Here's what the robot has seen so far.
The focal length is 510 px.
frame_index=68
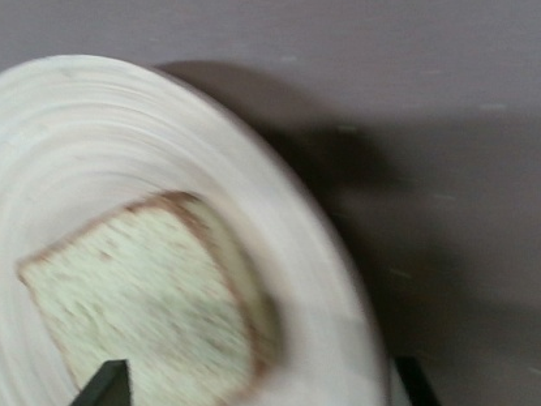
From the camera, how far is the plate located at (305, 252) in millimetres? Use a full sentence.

The plate located at (305, 252) appears at a camera distance of 206mm.

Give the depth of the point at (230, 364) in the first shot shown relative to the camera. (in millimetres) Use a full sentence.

The distance from the camera to the point at (230, 364) in the first shot shown is 246mm.

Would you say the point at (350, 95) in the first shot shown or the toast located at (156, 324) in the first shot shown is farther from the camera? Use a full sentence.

Seen from the camera, of the point at (350, 95) in the first shot shown and the toast located at (156, 324) in the first shot shown the further one is the toast located at (156, 324) in the first shot shown.

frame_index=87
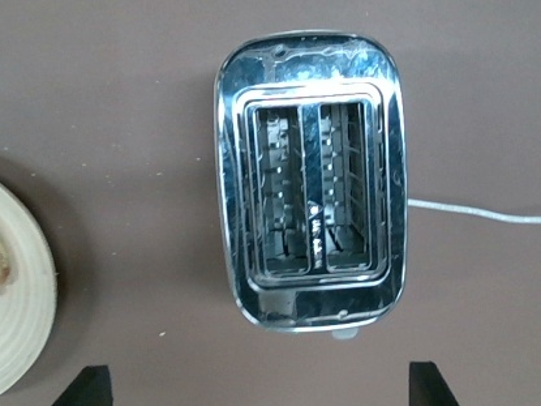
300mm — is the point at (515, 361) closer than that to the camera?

No.

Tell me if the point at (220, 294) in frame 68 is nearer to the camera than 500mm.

Yes.

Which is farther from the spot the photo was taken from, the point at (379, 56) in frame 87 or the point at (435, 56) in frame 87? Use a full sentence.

Comparing the point at (379, 56) in frame 87 with the point at (435, 56) in frame 87, the object at greater depth is the point at (435, 56) in frame 87.

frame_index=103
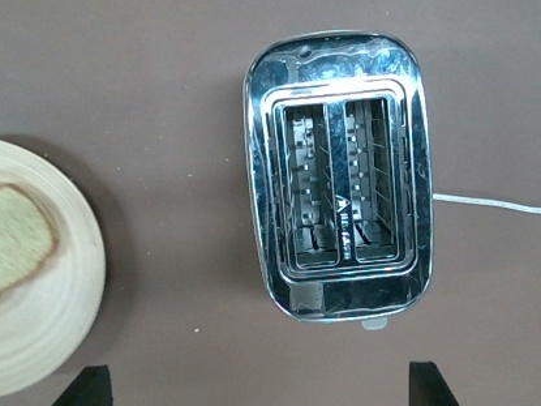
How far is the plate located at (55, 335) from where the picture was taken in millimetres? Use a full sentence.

Seen from the camera, the plate located at (55, 335) lies at a depth of 628mm.

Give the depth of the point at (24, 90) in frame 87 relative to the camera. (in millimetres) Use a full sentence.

From where the picture was taken, the point at (24, 90) in frame 87 is about 570mm away.

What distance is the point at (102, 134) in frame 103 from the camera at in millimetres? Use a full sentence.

In camera coordinates, the point at (102, 134) in frame 103 has a depth of 606mm.

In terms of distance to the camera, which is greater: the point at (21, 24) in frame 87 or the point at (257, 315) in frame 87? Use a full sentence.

Of the pair the point at (21, 24) in frame 87 and the point at (257, 315) in frame 87, the one farther out is the point at (21, 24) in frame 87.

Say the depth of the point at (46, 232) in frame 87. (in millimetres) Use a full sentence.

In camera coordinates, the point at (46, 232) in frame 87 has a depth of 601mm.

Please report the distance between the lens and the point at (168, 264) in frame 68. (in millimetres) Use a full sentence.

The z-distance from the camera to the point at (168, 264) in frame 68 is 250mm.

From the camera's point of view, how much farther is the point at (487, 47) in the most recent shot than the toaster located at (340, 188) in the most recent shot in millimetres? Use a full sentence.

The camera's distance to the point at (487, 47) in the most recent shot is greater than its distance to the toaster located at (340, 188) in the most recent shot by 143mm.

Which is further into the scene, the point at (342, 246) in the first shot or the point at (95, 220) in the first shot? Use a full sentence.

Between the point at (342, 246) in the first shot and the point at (95, 220) in the first shot, the greater distance from the camera belongs to the point at (95, 220) in the first shot.

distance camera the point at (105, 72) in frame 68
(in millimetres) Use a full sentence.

As far as I can tell, the point at (105, 72) in frame 68 is 226mm from the camera.

